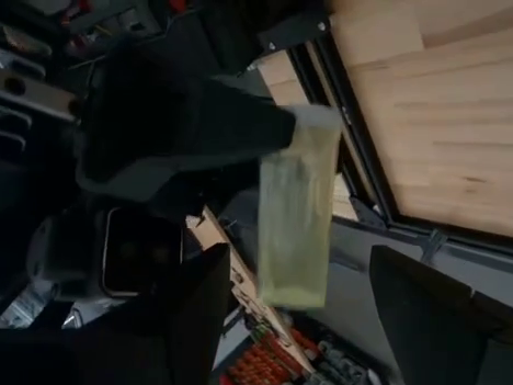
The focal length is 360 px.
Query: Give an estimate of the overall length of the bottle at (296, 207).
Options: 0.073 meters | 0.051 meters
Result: 0.073 meters
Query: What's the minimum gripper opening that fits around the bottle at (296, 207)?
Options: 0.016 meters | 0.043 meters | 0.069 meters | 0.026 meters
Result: 0.026 meters
